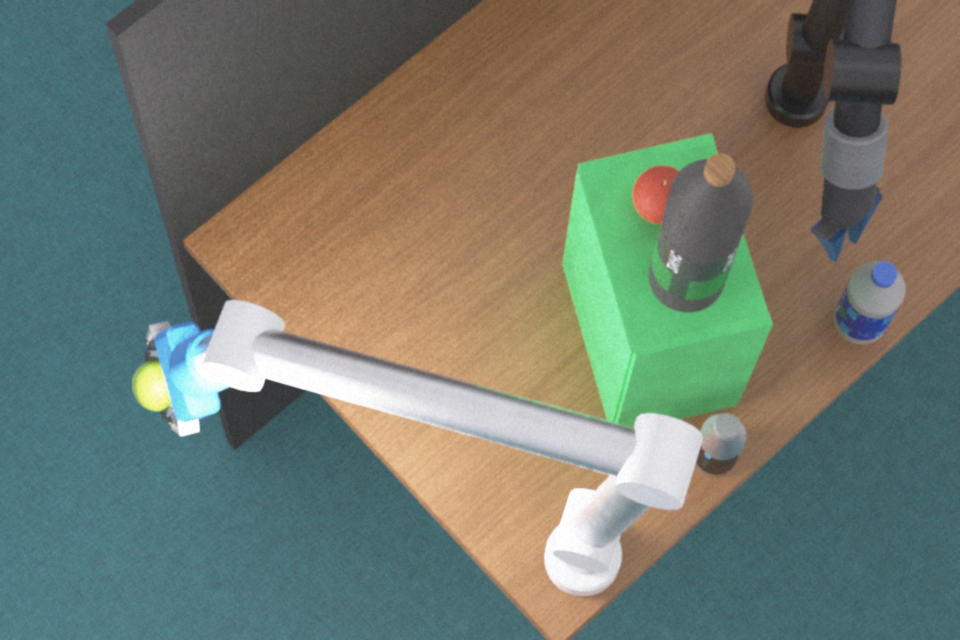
Input: Need depth of the bottle @ 700,233 from the camera.
A. 8 feet B. 15 feet
Output: A
Input: The spot at pixel 410,134 — depth?
A. 6 feet B. 10 feet C. 2 feet D. 4 feet
Output: B
Input: Compare the depth of the spot at pixel 77,637 and the spot at pixel 286,47; which is closer to the camera?
A. the spot at pixel 77,637 B. the spot at pixel 286,47
Output: B
